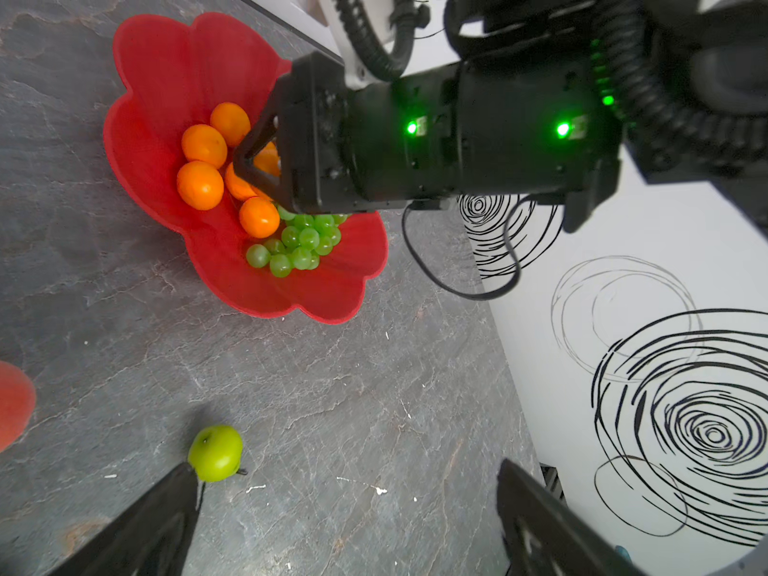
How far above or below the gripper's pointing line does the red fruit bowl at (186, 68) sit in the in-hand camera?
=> up by 5 inches
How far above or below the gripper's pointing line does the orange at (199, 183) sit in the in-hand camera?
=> up by 2 inches
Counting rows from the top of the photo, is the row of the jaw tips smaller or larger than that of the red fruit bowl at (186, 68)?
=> larger
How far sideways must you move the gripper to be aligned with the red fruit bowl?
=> left by 5 inches
